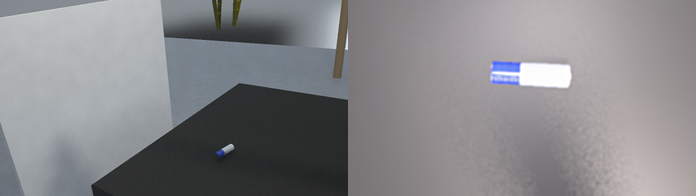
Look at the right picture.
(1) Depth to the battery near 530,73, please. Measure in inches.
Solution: 14.7 in
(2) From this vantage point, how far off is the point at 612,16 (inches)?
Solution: 15.0 in
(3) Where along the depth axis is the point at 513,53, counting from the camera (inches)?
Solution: 15.2 in
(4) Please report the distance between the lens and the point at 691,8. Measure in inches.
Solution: 14.9 in
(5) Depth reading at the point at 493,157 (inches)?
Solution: 15.6 in
